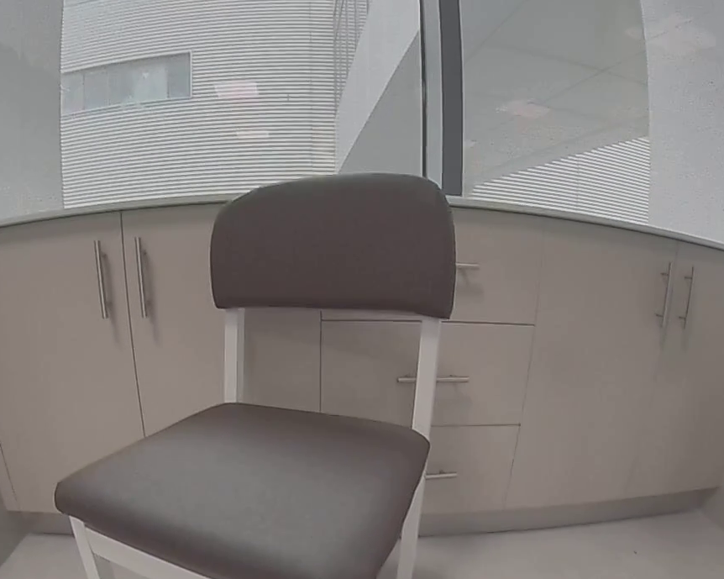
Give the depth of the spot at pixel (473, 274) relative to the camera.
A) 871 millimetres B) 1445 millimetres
A
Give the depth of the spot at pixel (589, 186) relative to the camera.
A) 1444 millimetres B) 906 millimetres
A
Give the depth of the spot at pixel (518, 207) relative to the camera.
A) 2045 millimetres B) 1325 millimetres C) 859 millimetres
C
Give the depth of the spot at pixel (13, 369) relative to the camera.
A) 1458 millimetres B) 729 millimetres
B
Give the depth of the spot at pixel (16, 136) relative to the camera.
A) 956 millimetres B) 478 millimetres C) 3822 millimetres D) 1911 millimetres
A
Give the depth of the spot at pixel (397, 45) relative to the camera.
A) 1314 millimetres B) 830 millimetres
A
